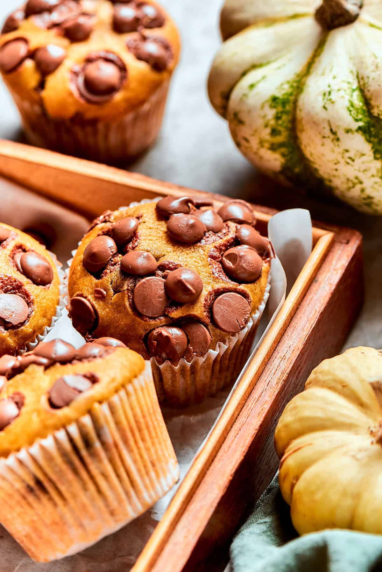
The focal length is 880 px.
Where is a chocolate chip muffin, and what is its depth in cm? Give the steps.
Pixel: (175, 289)
Edge pixels: (94, 221), (247, 353)
Span in pixels = √((247 - 94)² + (353 - 221)²) = 202 px
Actual span ≈ 6.6 cm
Depth = focal length × actual span / span in pixels = 880 × 6.6 / 202 = 28.8 cm
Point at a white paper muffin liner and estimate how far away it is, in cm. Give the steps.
Pixel: (203, 366)
Edge pixels: (155, 198), (213, 394)
Span in pixels = √((213 - 155)² + (394 - 198)²) = 204 px
Actual span ≈ 7.0 cm
Depth = focal length × actual span / span in pixels = 880 × 7.0 / 204 = 30.2 cm
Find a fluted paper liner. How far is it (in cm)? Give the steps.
Pixel: (95, 130)
Edge pixels: (25, 132), (159, 127)
Span in pixels = √((159 - 25)² + (132 - 127)²) = 134 px
Actual span ≈ 5.8 cm
Depth = focal length × actual span / span in pixels = 880 × 5.8 / 134 = 38.1 cm
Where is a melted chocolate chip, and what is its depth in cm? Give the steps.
Pixel: (68, 390)
Edge pixels: (49, 402), (87, 377)
Span in pixels = √((87 - 49)² + (402 - 377)²) = 45 px
Actual span ≈ 1.2 cm
Depth = focal length × actual span / span in pixels = 880 × 1.2 / 45 = 23.5 cm
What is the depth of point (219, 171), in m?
0.393
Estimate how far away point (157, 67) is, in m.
0.361
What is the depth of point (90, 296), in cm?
28.9
